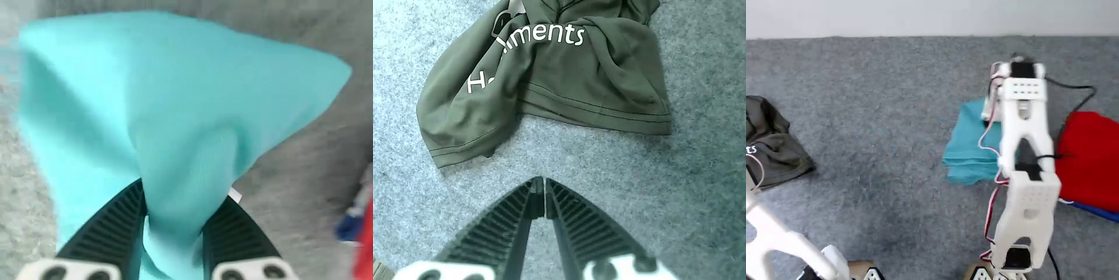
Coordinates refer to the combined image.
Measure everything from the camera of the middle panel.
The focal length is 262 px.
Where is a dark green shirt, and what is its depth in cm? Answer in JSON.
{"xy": [548, 76], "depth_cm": 23.4}
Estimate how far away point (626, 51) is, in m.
0.22
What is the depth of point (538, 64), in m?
0.23
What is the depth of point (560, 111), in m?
0.24
